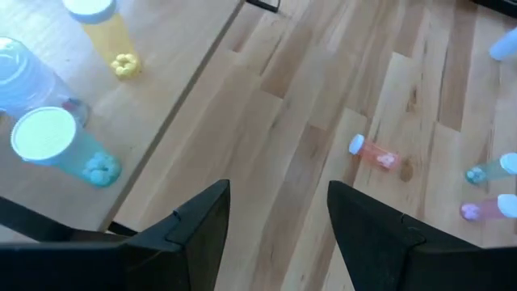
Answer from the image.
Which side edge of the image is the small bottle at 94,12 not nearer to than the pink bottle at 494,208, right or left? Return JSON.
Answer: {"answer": "right"}
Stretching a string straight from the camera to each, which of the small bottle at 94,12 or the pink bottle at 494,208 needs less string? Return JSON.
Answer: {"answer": "the small bottle"}
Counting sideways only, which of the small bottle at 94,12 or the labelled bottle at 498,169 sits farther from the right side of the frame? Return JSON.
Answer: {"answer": "the small bottle"}
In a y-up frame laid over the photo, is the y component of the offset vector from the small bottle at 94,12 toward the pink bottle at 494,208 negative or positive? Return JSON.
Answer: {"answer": "negative"}
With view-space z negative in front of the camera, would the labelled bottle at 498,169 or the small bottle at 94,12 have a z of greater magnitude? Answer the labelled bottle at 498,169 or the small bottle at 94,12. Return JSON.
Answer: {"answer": "the labelled bottle"}
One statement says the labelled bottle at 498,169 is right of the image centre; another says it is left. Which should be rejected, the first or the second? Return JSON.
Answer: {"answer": "the second"}
